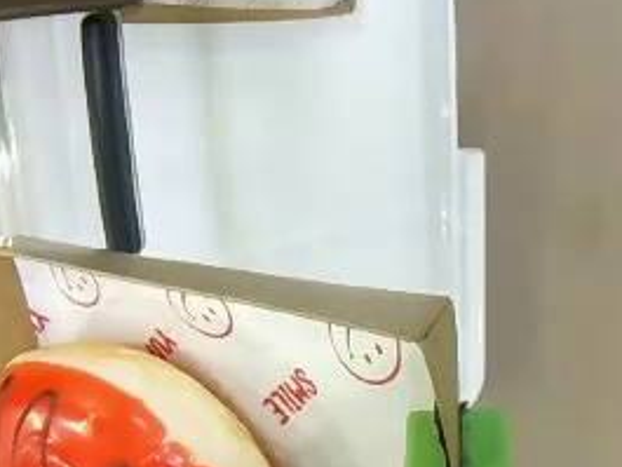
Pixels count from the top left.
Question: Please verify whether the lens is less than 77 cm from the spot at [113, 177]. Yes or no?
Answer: Yes

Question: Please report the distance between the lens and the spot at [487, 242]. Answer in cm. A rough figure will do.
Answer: Approximately 50 cm.

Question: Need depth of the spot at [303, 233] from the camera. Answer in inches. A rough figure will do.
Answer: Looks like 20 in.

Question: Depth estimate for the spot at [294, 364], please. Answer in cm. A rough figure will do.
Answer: It's about 16 cm away.

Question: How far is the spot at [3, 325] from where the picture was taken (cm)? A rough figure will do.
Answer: The spot at [3, 325] sits about 20 cm away.

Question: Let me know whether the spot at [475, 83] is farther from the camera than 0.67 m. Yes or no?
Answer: No

